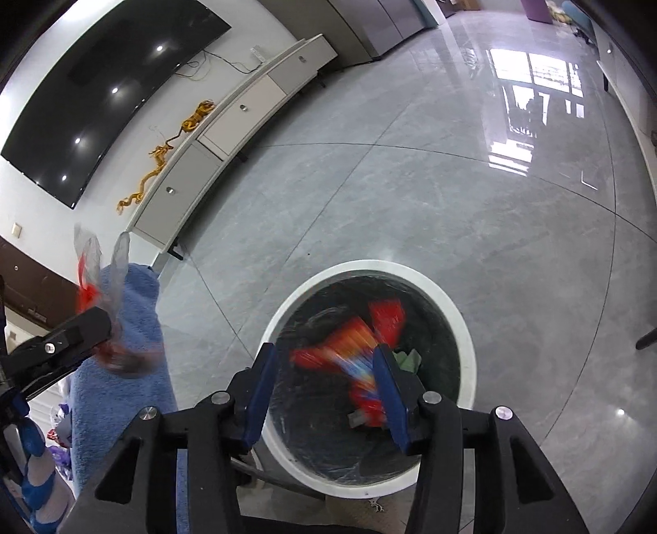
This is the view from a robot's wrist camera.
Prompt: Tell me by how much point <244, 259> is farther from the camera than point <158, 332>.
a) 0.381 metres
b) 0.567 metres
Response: b

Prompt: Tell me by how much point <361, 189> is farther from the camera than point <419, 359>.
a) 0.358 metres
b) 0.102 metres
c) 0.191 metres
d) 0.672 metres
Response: a

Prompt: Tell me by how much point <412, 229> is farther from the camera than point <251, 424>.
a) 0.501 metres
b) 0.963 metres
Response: a

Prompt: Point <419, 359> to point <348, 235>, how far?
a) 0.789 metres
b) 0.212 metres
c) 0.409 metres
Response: c

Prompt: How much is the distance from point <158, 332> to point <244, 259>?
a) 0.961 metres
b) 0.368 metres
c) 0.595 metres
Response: c

